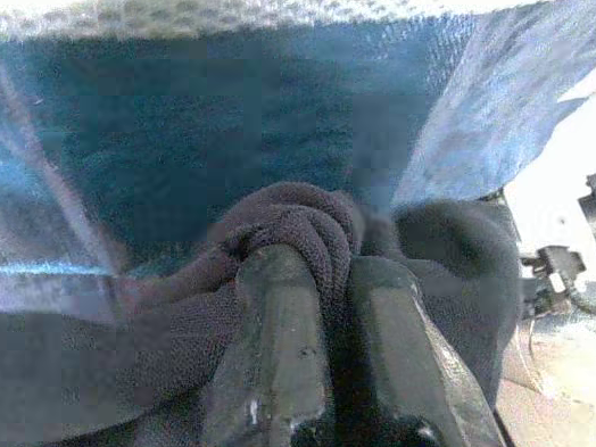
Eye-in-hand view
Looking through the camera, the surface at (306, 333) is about 6 cm away.
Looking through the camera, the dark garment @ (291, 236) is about 9 cm away.
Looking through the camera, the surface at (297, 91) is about 26 cm away.
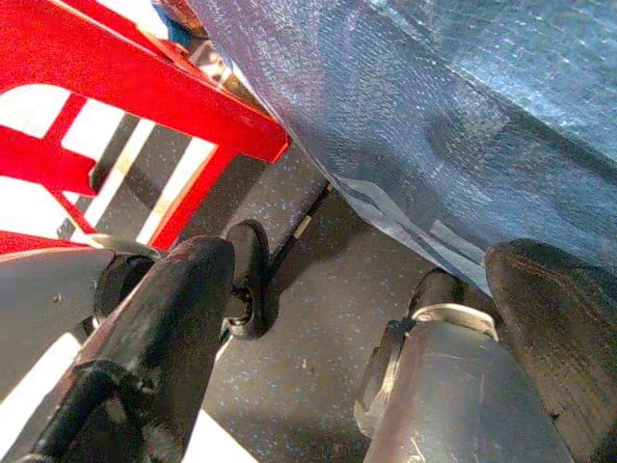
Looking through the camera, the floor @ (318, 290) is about 66 cm away.
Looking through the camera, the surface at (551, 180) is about 12 cm away.
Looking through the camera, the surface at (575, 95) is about 9 cm away.
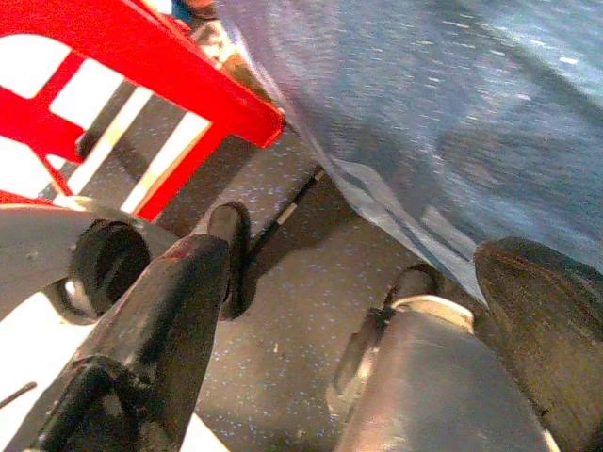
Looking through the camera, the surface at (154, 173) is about 73 cm away.
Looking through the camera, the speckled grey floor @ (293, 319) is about 65 cm away.
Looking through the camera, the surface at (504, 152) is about 13 cm away.
